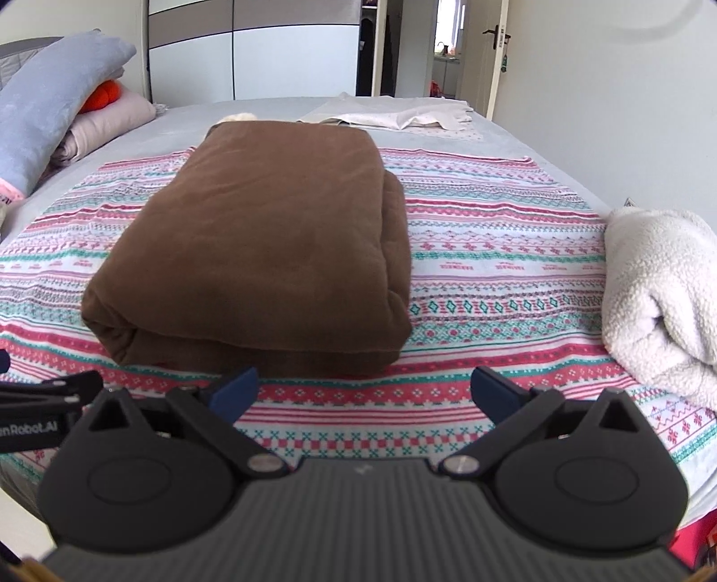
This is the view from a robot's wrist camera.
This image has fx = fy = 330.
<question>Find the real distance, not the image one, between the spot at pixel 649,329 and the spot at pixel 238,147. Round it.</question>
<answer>44 cm.</answer>
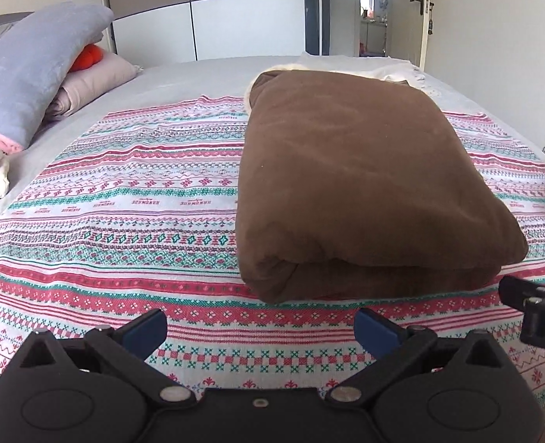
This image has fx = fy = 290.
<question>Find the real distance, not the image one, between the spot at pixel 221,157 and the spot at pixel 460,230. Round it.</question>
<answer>34 cm.</answer>
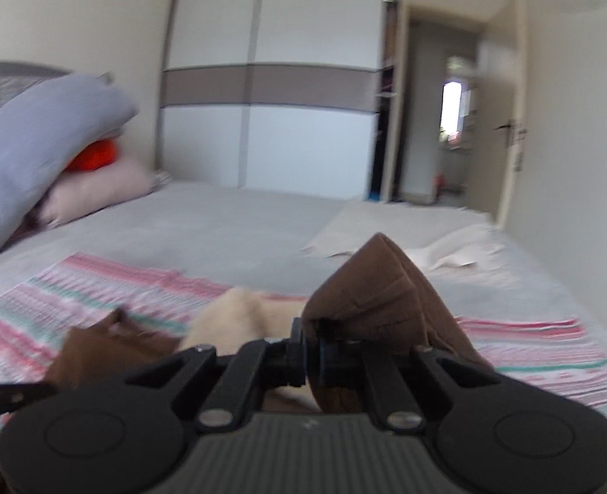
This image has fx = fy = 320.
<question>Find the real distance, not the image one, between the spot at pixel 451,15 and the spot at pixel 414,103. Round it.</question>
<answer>131 cm.</answer>
